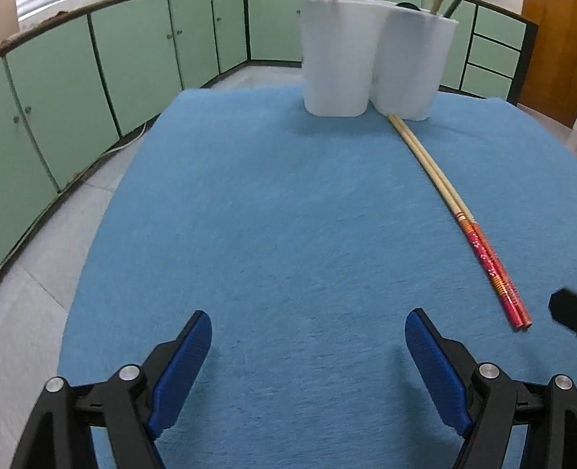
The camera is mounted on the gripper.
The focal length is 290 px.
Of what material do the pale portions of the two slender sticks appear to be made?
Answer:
The pale portions appear to be made of wood or bamboo.
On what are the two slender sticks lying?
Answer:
The blue surface
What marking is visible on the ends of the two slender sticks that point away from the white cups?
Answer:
Those ends are red with small, light-coloured decorative markings.
Camera-to-spot at (495, 288) range? Give it in millimetres.
Answer:
136
So is the blue cloth at (285, 243) further from the camera than 130 mm, would you say? Reply YES or NO.
Answer:
YES
